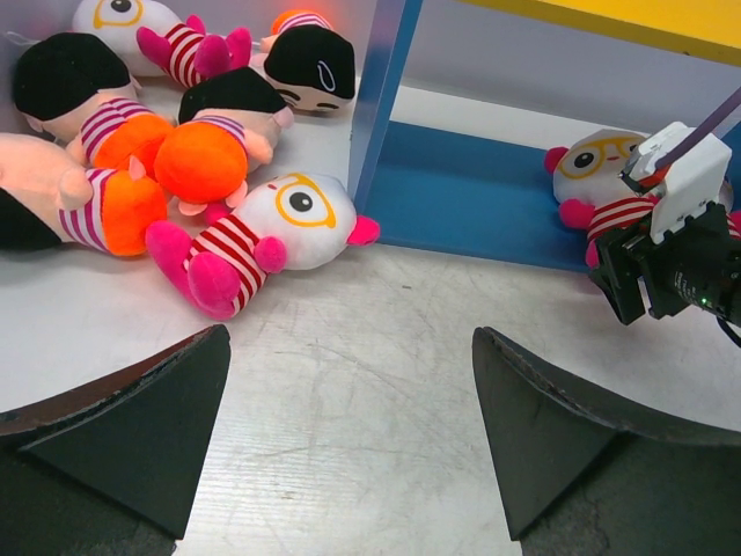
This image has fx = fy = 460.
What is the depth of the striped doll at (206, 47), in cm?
54.6
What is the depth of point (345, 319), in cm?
44.9
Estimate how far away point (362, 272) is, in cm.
48.2
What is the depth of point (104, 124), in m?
0.434
